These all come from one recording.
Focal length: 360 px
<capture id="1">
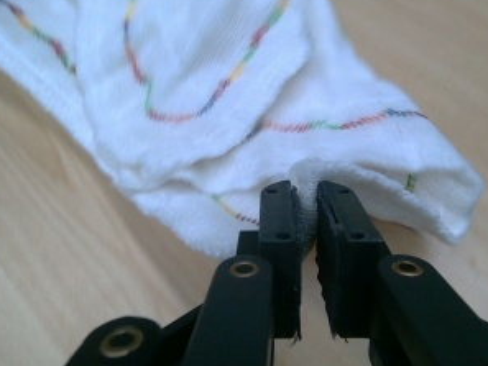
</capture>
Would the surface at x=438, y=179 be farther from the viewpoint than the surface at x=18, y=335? no
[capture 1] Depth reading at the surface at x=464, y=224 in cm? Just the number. 12.1
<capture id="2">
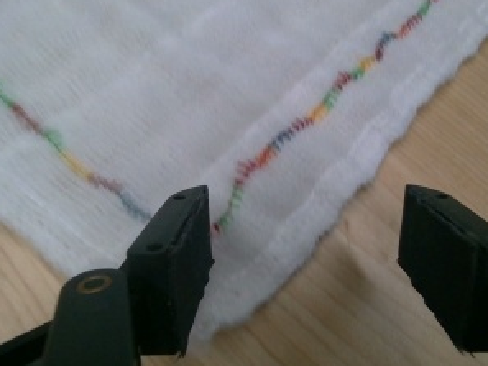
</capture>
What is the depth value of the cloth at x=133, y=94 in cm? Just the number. 13.6
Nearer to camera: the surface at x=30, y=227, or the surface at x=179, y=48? surface at x=30, y=227
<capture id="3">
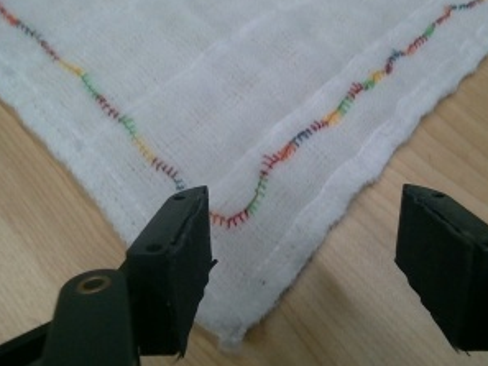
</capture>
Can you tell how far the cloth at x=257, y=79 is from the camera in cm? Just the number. 16.5
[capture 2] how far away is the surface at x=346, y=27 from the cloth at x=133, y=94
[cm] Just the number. 9.7
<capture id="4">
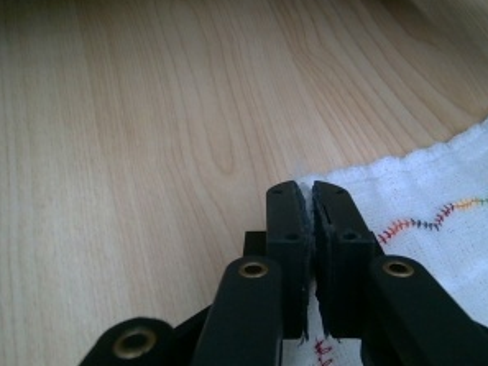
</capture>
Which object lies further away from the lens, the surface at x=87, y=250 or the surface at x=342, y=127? surface at x=342, y=127
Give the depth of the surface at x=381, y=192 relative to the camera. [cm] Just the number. 13.1
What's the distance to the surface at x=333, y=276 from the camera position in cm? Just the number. 7.5
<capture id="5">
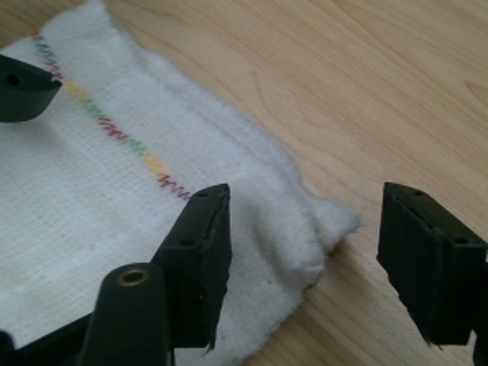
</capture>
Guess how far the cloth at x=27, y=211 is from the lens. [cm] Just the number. 12.6
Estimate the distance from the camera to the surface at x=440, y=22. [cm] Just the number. 16.6
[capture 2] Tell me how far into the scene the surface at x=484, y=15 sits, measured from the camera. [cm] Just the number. 17.0
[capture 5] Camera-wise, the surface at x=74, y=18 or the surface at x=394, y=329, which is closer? surface at x=394, y=329
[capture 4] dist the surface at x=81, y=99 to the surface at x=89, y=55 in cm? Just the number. 2.5
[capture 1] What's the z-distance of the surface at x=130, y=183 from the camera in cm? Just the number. 14.2
